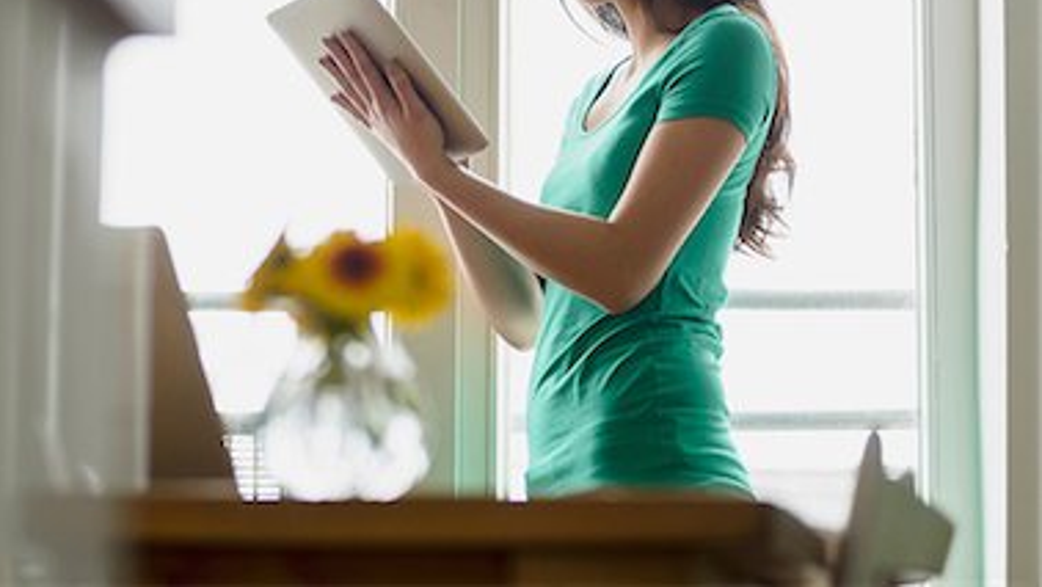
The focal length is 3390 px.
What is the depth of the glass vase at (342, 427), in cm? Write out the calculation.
Endpoints: (255, 433), (424, 433)
Actual size ≈ 12.4 cm
Size in pixels = 424 − 255 = 169 px
Depth = focal length × actual size ÷ size in pixels = 3390 × 12.4 ÷ 169 = 248.7 cm
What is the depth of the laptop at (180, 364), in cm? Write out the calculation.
Endpoints: (161, 230), (160, 483)
Actual size ≈ 22.8 cm
Size in pixels = √((161 − 160)² + (483 − 230)²) = 253 px
Depth = focal length × actual size ÷ size in pixels = 3390 × 22.8 ÷ 253 = 305.5 cm
